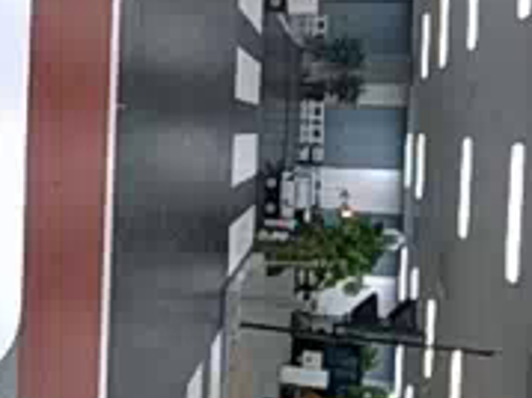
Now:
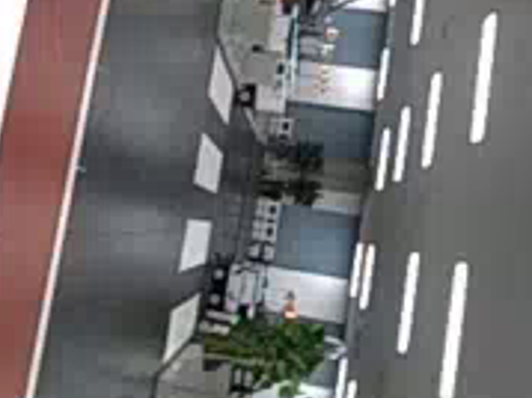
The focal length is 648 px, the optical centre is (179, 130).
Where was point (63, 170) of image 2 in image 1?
[104, 110]
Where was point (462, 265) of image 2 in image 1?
[518, 146]
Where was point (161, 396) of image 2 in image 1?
[231, 307]
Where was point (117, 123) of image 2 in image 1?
[150, 48]
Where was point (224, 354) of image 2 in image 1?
[286, 260]
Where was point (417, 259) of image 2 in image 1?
[471, 144]
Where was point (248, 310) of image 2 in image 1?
[304, 214]
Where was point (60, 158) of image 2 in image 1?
[99, 98]
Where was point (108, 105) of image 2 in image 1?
[138, 33]
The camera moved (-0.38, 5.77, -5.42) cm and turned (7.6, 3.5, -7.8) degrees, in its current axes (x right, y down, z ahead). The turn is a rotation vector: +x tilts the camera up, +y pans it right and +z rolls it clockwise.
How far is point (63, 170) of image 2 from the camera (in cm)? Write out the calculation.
Same point in image 1: (104, 110)
Lens distortion: small
With the camera's turn undone = (104, 110) rotated by (-7.6, -3.5, 7.8) degrees = (61, 183)
Shift in y = 183 - 170 = 13 px
Pixels from centre = 183 - 130 = 53 px
Depth = (focal length × move down - pixels from centre × move ahead) / shift = (648 × 5.77 - 53 × (-5.42)) / 13 = (3738.96 - (-287.26)) / 13 = 4026.22 / 13 = 309.7 cm
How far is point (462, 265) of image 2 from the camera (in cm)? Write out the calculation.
Same point in image 1: (518, 146)
Lens distortion: small
With the camera's turn undone = (518, 146) rotated by (-7.6, -3.5, 7.8) degrees = (463, 274)
Shift in y = 274 - 265 = 9 px, too small to triangulate
Depth ≈ 601.4 cm
